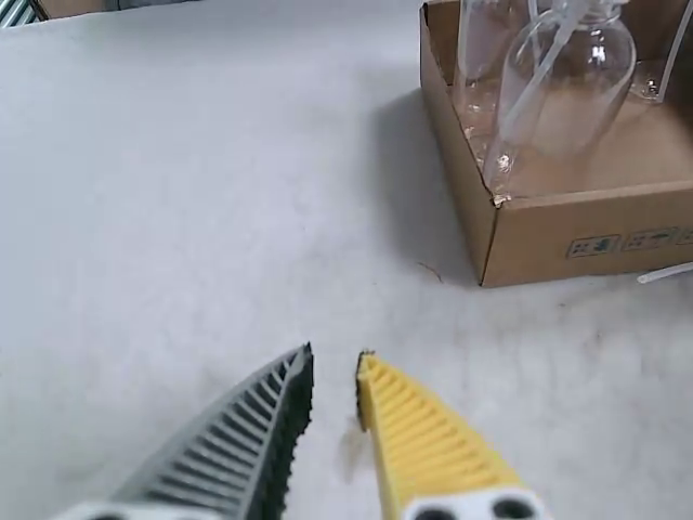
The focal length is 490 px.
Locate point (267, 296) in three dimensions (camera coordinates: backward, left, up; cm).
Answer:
(-21.1, 3.4, -1.5)

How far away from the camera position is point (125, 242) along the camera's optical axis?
236 mm

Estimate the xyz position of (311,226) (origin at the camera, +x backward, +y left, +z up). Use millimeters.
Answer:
(-232, 17, 16)

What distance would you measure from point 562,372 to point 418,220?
0.089 metres

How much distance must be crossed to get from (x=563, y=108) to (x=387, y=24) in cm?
20.2

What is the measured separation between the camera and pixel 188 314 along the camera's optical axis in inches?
8.21

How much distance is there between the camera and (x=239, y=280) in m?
0.217

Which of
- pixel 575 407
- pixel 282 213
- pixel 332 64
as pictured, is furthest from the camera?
pixel 332 64

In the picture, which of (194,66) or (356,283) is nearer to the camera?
(356,283)

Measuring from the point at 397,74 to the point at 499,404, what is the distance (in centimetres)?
20.6

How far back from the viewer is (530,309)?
196 millimetres

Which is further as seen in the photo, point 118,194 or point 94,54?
point 94,54

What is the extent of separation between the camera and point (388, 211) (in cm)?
23.3

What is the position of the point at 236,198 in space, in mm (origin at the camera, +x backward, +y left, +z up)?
(-247, 56, 31)

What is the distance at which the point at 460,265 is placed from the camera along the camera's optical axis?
212mm

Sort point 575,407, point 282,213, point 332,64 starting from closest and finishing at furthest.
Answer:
point 575,407 → point 282,213 → point 332,64

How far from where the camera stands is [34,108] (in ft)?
1.006

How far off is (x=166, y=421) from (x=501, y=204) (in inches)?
5.68

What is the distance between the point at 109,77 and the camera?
1.054ft

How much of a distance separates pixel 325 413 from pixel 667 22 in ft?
0.930

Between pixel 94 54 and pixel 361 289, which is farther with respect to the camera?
pixel 94 54

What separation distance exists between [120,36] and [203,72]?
0.086 meters

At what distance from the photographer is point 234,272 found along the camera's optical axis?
22.0cm
